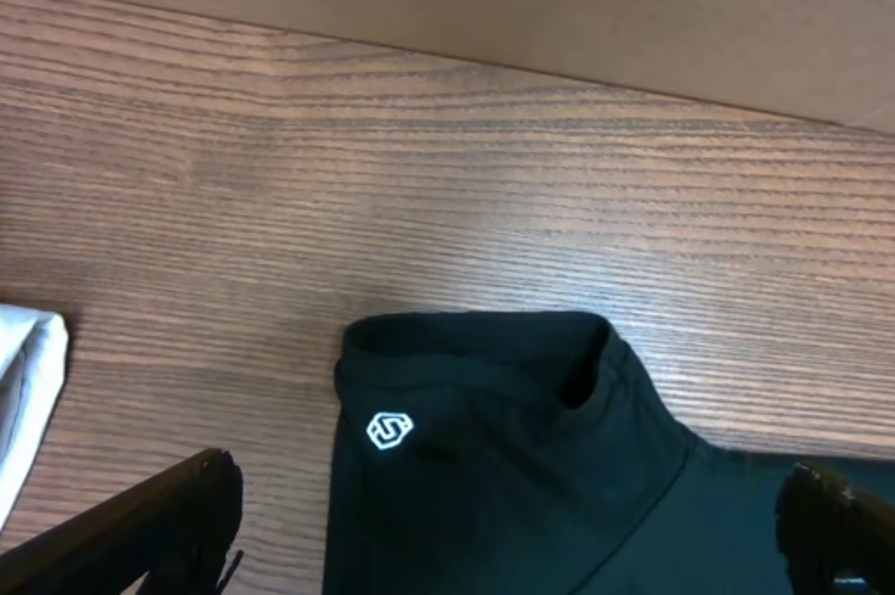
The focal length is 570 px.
Left or right: which way must the jaws travel to line up with the black fabric located at <549, 490>? Return JSON.
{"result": "right"}
Along the approach axis only, how far from the fingertips to the black fabric located at <549, 490>? (Unit: inches) Roughly is fine. Return JSON.
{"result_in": 4}
How far is the white logo located at <389, 427> from the end effector fingertips? (Unit: inches) Roughly is fine. Return JSON.
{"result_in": 6}
Up-down offset from the TCP line to the black fabric located at <549, 490>, per the wrist camera? (Unit: inches) Roughly is fine. Return JSON. Count up as positive.
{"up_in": -5}
